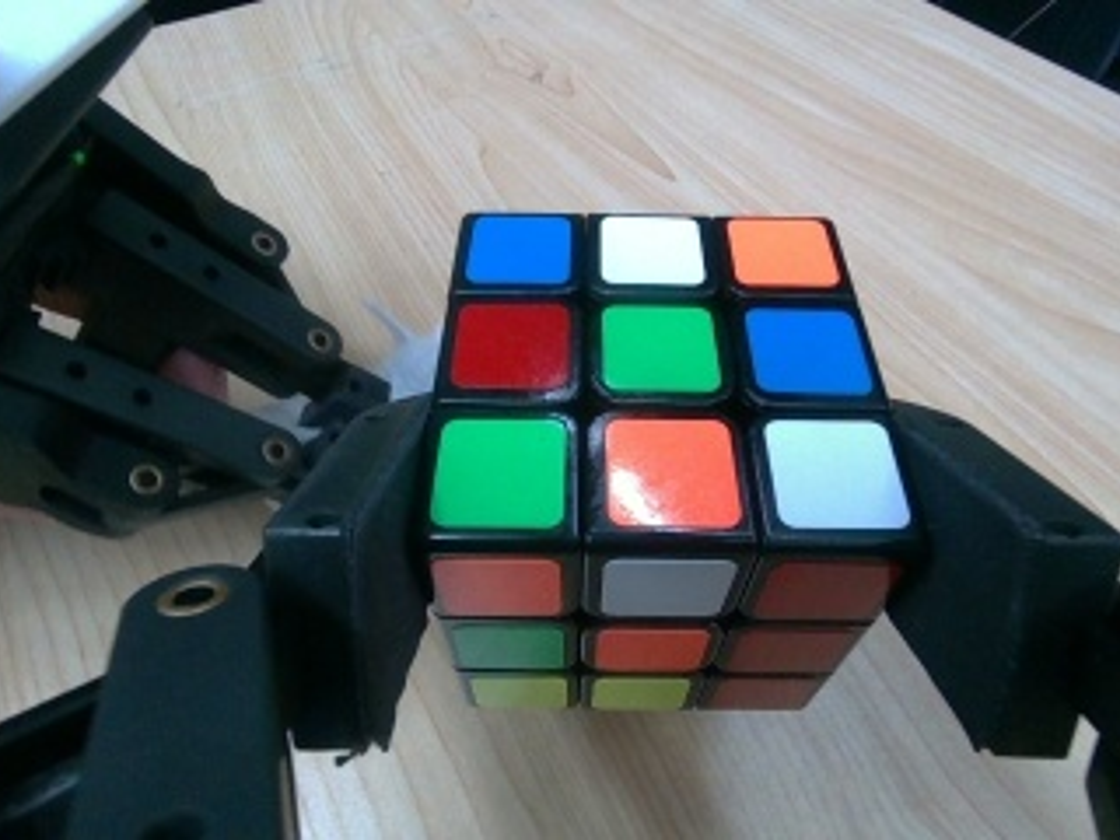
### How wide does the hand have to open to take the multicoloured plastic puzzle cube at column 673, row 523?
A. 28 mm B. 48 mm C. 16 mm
B

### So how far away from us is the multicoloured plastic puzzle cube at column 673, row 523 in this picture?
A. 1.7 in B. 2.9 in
B

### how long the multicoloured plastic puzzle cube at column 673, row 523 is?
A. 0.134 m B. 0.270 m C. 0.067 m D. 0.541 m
C

